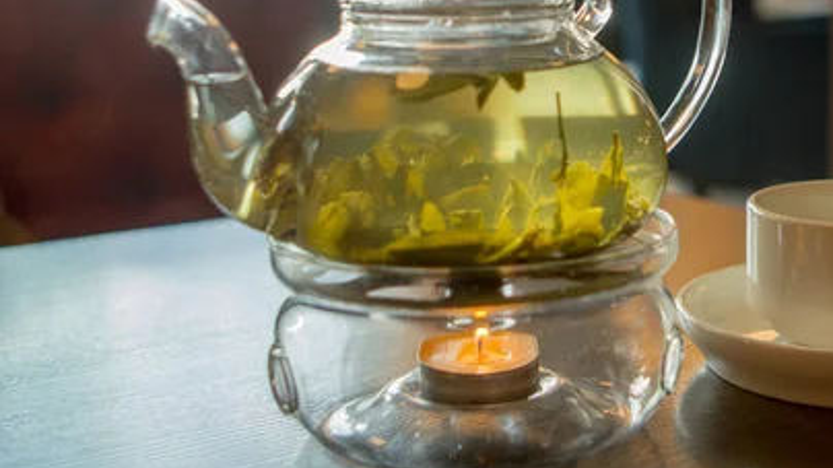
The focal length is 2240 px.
What's the span of the tealight candle along its longest direction? Round it.
Somewhere around 4 centimeters.

How much distance lies between the glass teapot near (x=452, y=99) and the tealight candle near (x=479, y=368), point to point? Round it.
approx 10 centimeters

